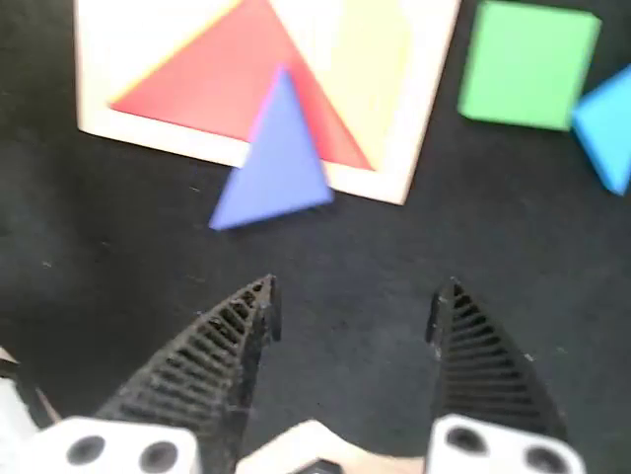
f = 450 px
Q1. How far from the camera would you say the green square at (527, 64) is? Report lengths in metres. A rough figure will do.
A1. roughly 0.15 m

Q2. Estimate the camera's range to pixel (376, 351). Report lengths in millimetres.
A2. roughly 208 mm

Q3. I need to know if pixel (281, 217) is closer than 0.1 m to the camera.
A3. no

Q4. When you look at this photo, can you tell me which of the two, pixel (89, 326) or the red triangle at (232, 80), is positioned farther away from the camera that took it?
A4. pixel (89, 326)

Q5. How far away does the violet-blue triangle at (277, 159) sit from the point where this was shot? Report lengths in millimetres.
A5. roughly 167 mm

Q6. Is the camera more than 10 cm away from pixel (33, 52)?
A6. yes

